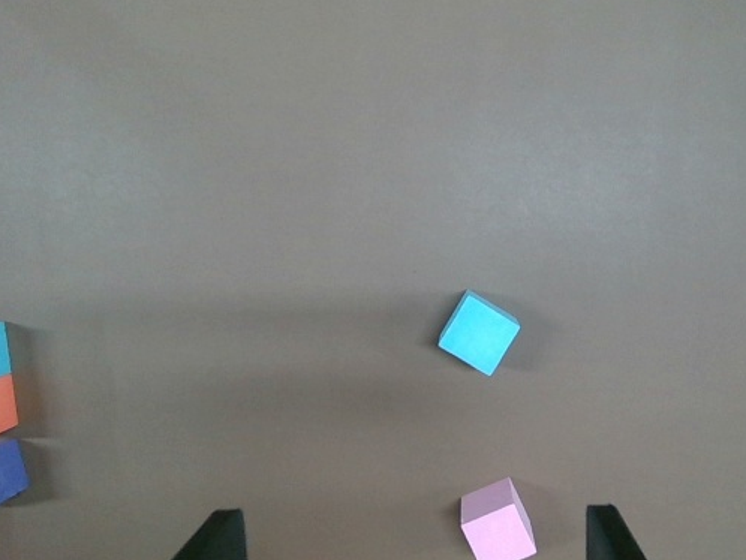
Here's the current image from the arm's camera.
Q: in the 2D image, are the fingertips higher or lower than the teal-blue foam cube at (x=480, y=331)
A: In the 2D image, the fingertips appear lower than the teal-blue foam cube at (x=480, y=331).
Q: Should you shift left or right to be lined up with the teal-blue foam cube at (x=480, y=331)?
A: Easy: right.
